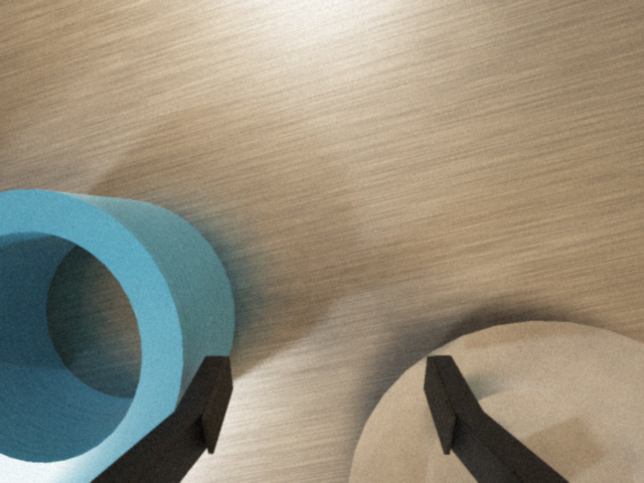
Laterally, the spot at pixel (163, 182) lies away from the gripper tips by 0.072 metres left.
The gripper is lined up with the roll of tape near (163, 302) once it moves 0.051 metres left and 0.025 metres up.
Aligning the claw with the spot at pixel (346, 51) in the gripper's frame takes 0.007 metres right and 0.099 metres up.
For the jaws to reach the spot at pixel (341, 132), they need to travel 0.005 metres right, 0.069 metres up and 0.063 metres forward.
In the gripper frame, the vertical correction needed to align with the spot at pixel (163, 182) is 0.047 metres up.
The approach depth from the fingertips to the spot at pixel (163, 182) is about 0.064 metres.
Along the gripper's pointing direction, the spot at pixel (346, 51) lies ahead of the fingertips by 0.074 metres.
